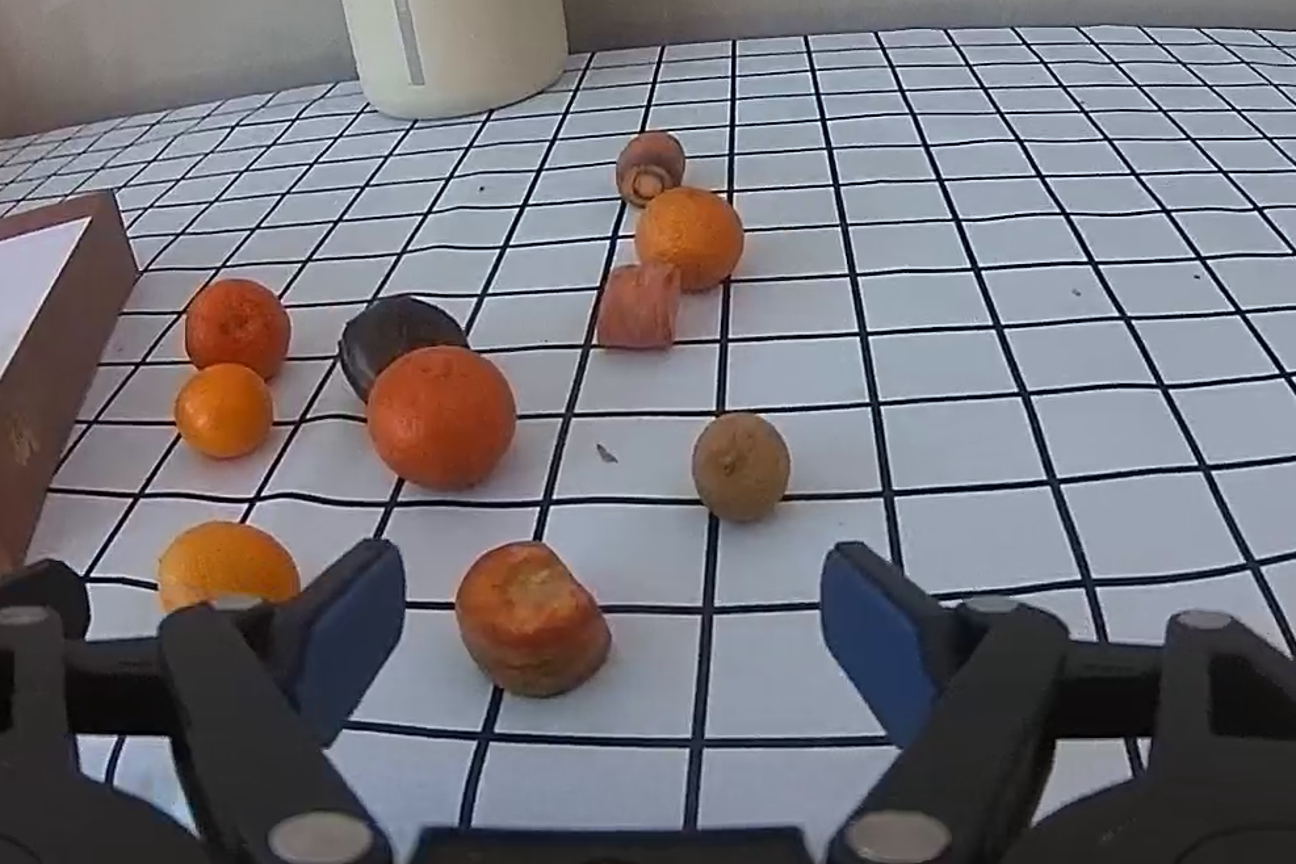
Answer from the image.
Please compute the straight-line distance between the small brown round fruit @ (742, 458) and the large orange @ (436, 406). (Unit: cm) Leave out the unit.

8.7

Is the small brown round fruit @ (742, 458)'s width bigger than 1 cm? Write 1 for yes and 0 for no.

1

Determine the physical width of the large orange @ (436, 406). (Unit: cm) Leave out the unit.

4.5

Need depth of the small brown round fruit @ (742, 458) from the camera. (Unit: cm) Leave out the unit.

25.5

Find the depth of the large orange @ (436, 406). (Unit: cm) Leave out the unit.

27.5

